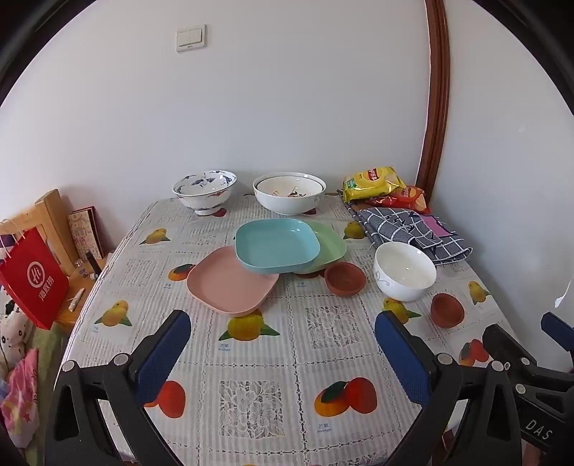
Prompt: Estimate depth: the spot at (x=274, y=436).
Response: Approximately 18.6 centimetres.

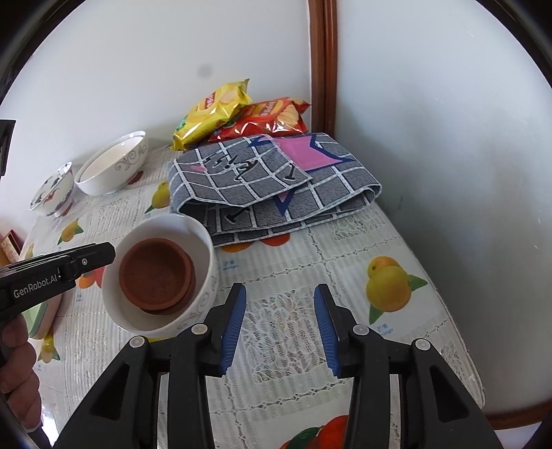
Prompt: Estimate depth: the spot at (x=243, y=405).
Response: Approximately 13.5 centimetres.

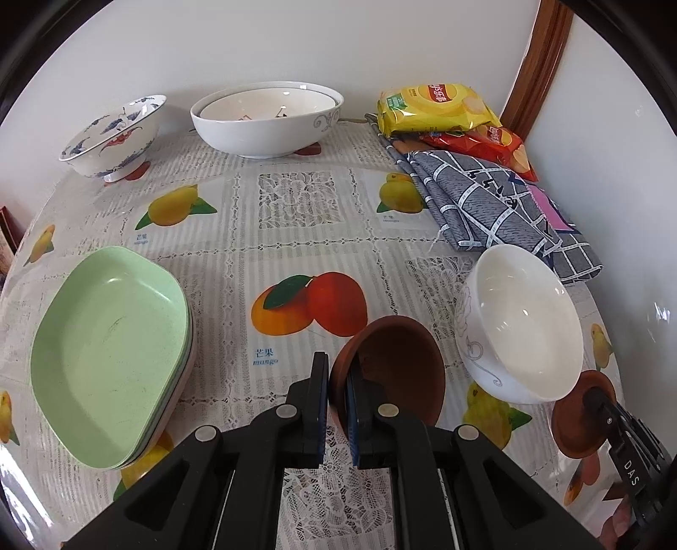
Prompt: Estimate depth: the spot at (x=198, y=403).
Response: Approximately 14.1 centimetres.

